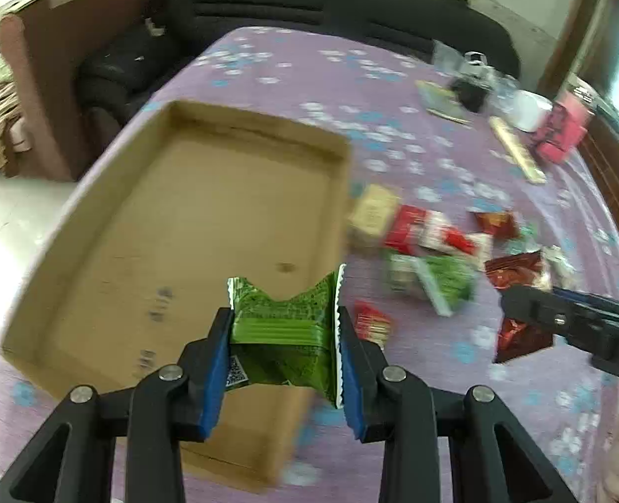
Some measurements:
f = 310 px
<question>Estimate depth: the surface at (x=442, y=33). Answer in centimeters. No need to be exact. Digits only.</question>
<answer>106</answer>
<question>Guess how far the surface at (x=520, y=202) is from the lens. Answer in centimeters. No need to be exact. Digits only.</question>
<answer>35</answer>
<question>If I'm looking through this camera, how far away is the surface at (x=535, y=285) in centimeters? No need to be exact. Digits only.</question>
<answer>15</answer>
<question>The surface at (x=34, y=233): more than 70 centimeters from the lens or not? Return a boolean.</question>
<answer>True</answer>
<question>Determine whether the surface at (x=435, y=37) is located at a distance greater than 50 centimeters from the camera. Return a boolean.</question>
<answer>True</answer>
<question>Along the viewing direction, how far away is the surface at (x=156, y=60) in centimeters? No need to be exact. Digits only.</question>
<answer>97</answer>
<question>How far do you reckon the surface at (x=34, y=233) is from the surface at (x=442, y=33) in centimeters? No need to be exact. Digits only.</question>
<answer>211</answer>
